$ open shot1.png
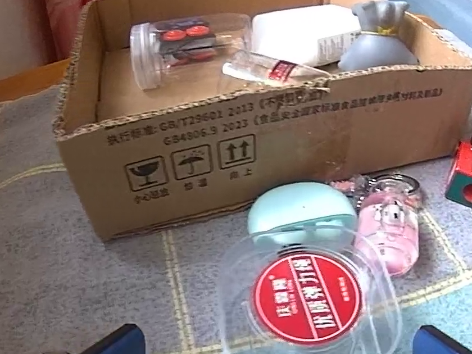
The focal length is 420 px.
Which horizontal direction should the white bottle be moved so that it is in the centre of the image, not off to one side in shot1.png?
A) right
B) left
B
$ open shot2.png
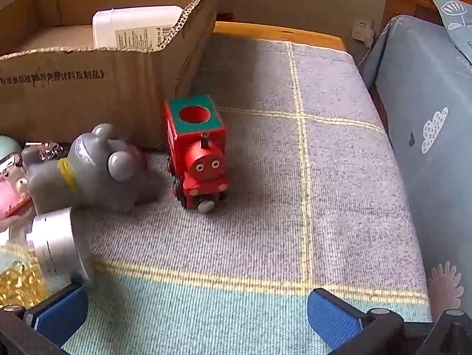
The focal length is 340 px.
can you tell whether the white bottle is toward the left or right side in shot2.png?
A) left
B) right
A
